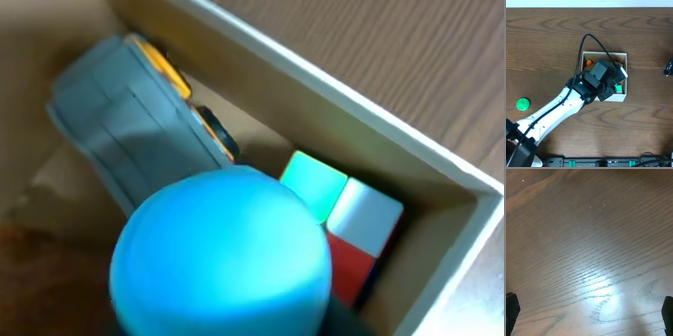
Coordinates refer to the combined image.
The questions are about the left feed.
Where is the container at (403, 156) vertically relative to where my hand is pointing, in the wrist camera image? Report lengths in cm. Up by 2.6 centimetres.
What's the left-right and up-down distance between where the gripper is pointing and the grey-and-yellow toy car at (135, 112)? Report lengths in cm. Left by 3.6 centimetres, then up by 2.9 centimetres.
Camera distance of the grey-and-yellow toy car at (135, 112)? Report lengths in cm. 14.8 centimetres.
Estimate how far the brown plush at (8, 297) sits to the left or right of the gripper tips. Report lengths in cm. Left by 8.5 centimetres.
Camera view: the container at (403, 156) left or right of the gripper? Right.
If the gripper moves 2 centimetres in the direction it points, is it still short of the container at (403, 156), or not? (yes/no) Yes.
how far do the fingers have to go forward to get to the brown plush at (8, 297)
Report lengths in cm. 3.8 centimetres.
